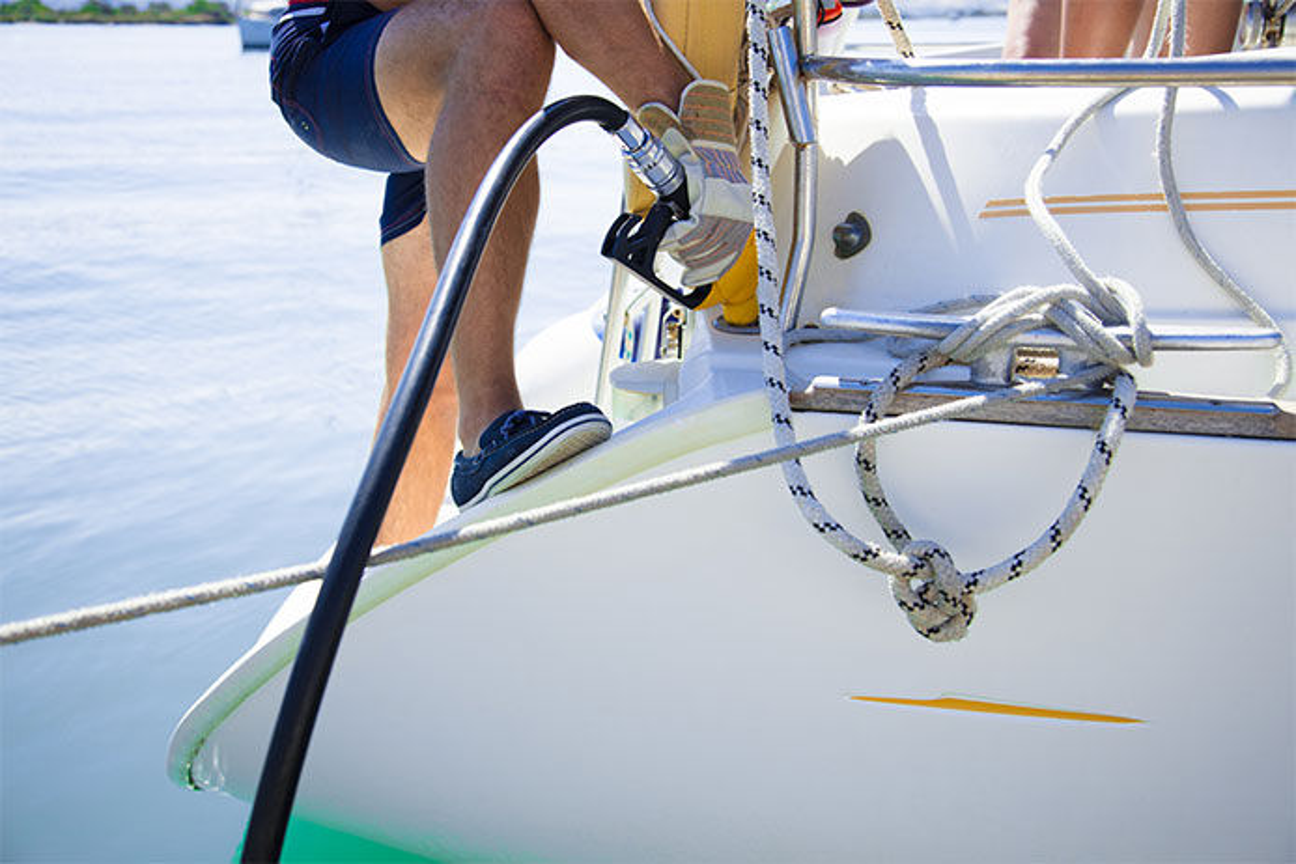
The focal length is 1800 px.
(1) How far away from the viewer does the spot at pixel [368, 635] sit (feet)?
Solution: approx. 8.5 feet
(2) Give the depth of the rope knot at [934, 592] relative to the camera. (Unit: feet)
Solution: approx. 7.4 feet
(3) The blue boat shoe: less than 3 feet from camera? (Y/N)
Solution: N
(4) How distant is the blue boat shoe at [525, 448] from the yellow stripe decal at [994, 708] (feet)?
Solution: approx. 2.4 feet
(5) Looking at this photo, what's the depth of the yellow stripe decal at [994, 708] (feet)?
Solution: approx. 8.0 feet
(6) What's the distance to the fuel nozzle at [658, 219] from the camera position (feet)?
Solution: approx. 8.0 feet
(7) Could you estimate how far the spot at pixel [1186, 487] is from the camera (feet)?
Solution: approx. 7.5 feet
